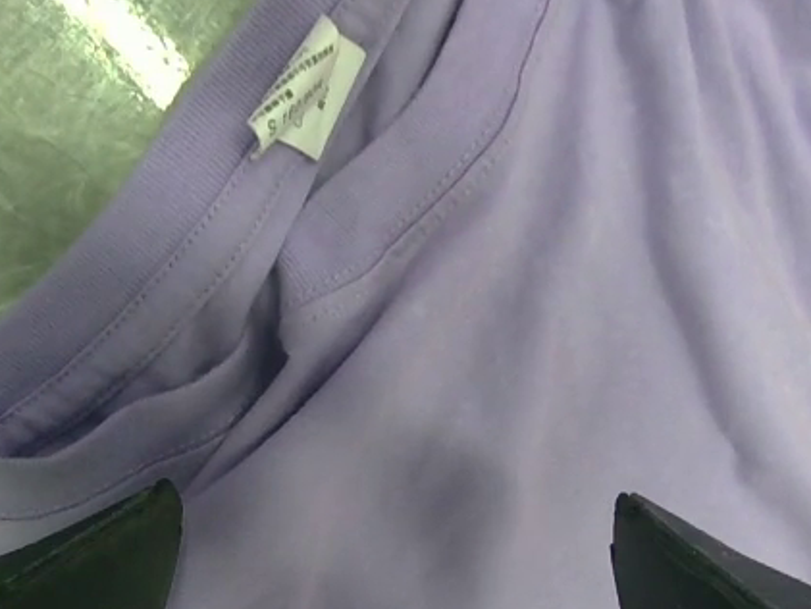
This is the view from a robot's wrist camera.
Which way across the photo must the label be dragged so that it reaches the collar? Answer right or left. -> left
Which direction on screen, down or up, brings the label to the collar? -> down
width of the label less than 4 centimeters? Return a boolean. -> true
